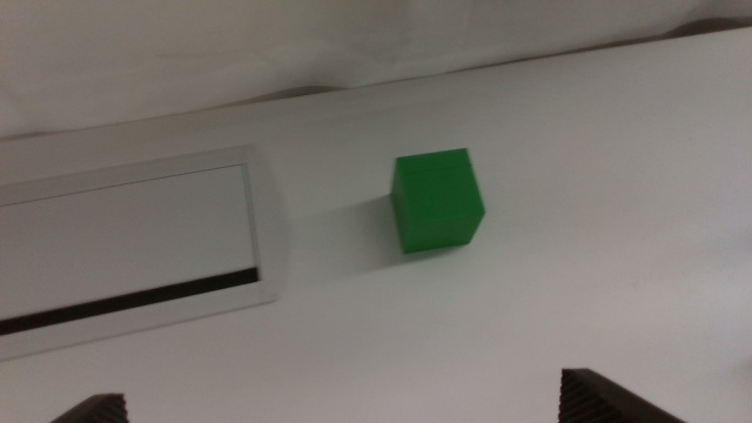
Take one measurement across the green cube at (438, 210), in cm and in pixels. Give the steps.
Real size ≈ 6.5 cm
Endpoints: (430, 153), (444, 246)
Apparent size = √((444 − 430)² + (246 − 153)²) = 94 px
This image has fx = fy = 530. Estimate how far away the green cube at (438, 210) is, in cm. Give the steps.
Distance = focal length × real size / apparent size = 530 × 6.5 / 94 = 36.6 cm
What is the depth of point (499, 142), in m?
0.416
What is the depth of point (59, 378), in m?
0.338
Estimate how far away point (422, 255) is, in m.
0.376
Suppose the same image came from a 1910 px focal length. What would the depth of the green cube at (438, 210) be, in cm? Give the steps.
Distance = focal length × real size / apparent size = 1910 × 6.5 / 94 = 132.1 cm
